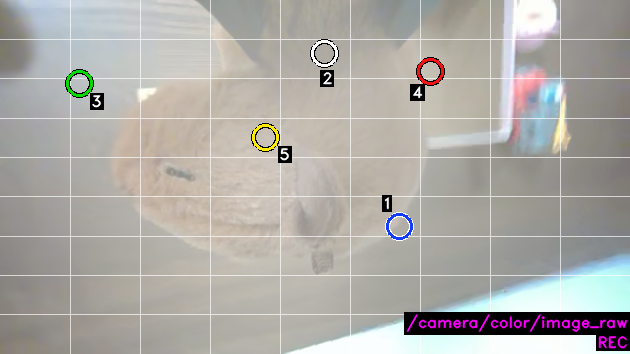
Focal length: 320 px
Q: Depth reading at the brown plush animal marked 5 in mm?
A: about 72 millimeters
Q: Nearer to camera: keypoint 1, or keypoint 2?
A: keypoint 2
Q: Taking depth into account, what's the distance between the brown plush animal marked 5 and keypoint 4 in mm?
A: about 393 millimeters
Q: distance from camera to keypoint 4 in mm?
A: about 408 millimeters
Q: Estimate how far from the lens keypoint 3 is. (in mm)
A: about 297 millimeters
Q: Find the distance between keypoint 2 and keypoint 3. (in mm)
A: about 326 millimeters
